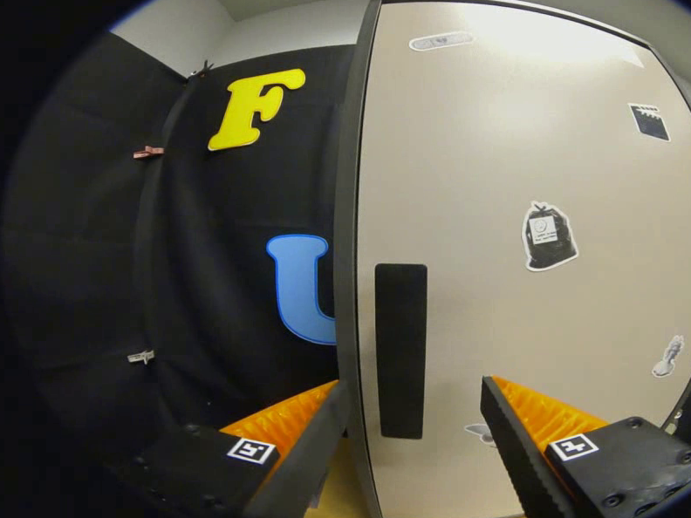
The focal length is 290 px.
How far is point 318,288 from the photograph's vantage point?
701 mm

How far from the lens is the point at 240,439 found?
0.252 feet

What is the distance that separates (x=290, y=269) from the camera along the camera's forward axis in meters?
0.719

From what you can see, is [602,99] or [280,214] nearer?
[602,99]

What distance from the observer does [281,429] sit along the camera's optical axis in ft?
0.315

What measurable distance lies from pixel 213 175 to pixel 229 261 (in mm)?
286

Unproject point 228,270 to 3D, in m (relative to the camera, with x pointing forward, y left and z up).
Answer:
(0.746, 0.328, -0.035)

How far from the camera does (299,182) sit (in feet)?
2.321

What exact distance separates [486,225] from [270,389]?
78.8 centimetres

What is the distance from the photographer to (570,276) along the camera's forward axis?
0.153 meters

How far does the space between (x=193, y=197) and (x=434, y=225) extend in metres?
0.794

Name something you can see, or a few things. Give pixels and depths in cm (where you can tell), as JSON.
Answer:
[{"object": "dark upright handle", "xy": [400, 351]}, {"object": "shoe cabinet door", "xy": [540, 286], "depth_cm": 16.1}]

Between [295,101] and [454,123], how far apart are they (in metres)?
0.690

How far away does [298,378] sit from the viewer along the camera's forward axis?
71.2 centimetres

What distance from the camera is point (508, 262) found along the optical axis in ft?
0.553

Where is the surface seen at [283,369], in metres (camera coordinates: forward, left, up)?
(0.721, 0.183, -0.338)

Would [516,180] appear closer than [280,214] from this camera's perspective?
Yes

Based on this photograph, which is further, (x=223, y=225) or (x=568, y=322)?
(x=223, y=225)
